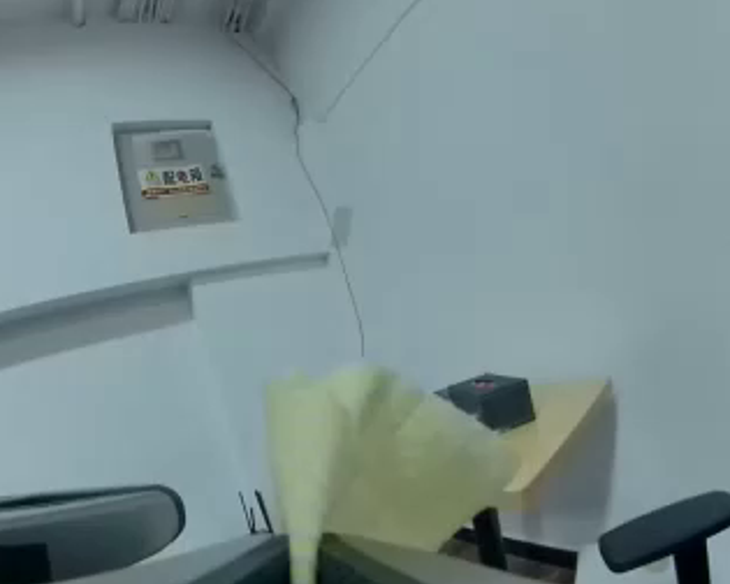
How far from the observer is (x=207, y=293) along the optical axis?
4.183 feet

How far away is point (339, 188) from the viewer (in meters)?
1.661

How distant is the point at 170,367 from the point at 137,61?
58.03 inches

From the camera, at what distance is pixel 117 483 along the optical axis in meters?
0.917

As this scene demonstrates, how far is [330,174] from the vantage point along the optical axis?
166.1 cm

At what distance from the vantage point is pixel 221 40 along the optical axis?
5.604ft

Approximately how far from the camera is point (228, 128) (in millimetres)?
1534

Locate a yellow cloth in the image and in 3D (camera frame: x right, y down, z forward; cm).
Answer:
(371, 457), at (0.4, 5.9, 11.7)

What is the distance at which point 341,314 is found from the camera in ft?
5.394

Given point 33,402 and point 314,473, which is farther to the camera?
point 33,402

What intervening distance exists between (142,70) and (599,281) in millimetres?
1994

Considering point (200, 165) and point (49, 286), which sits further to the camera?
point (200, 165)

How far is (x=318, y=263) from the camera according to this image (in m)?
1.644

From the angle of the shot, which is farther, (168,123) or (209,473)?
(168,123)

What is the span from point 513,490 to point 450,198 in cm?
100.6

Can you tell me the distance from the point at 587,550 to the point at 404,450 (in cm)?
106.8

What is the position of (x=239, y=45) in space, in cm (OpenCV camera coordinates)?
(-64.2, -143.7, 177.1)

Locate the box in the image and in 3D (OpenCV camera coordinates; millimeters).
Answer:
(490, 397), at (274, 218, 725)

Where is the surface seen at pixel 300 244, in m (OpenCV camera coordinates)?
(-0.282, -0.216, 1.550)
